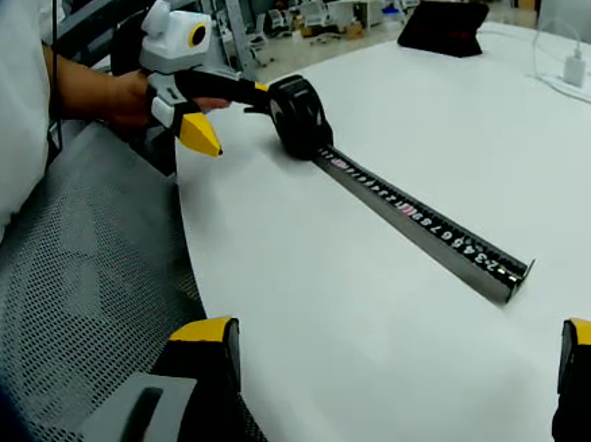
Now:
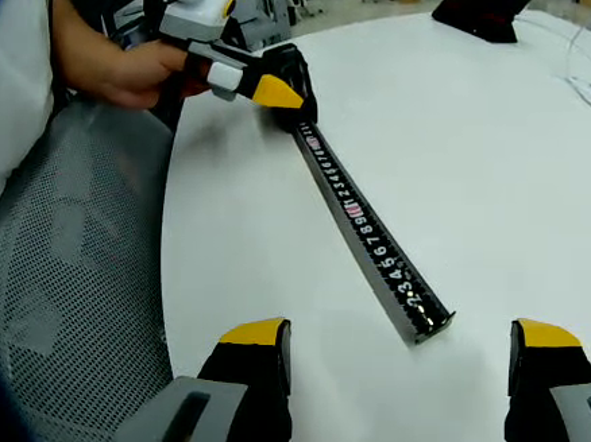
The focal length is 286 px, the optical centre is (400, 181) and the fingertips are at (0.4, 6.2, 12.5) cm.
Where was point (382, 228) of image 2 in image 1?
[440, 217]
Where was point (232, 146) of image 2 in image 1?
[249, 180]
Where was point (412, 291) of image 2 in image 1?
[488, 260]
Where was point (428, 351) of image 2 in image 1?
[516, 306]
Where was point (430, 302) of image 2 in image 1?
[507, 262]
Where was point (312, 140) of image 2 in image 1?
[337, 162]
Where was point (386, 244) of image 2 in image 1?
[449, 229]
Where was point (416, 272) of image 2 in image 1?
[486, 243]
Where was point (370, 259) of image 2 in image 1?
[442, 244]
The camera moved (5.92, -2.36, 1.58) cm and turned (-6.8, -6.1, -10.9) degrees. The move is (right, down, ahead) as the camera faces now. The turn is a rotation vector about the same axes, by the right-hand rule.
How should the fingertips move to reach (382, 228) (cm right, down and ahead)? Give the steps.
Match in image 1: (440, 217)
Lens distortion: small
With the camera's turn undone = (440, 217) rotated by (6.8, 6.1, 10.9) degrees = (467, 193)
Disparity in x = 467 − 382 = 85 px
Pixels from centre = 467 − 400 = 67 px
Depth = (focal length × move right − pixels from centre × move ahead) ÷ disparity = (286 × 5.92 − 67 × 1.58) ÷ 85 = (1693.12 − 105.86) ÷ 85 = 1587.26 ÷ 85 = 18.7 cm
Right of the camera = (x − centre x) × depth ÷ focal length = (382 − 400) × 18.7 ÷ 286 = -1.2 cm
Down from the camera = (y − centre y) × depth ÷ focal length = (228 − 181) × 18.7 ÷ 286 = 3.1 cm
From the fingertips = (right, down, depth) − fingertips = (-1.2, 3.1, 18.7) − (0.4, 6.2, 12.5) = (-1.6, -3.1, 6.2) cm
Would the fingertips close on that exact spot? no
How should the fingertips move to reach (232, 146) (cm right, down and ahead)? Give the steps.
Match in image 1: (249, 180)
Lens distortion: too large to triangulate
Depth by eye ≈ 27.8 cm
Right of the camera ≈ -18.7 cm
Down from the camera ≈ -3.9 cm
From the fingertips = (right, down, depth) − fingertips = (-18.7, -3.9, 27.8) − (0.4, 6.2, 12.5) = (-19.1, -10.1, 15.3) cm
Would the fingertips close on that exact spot? no
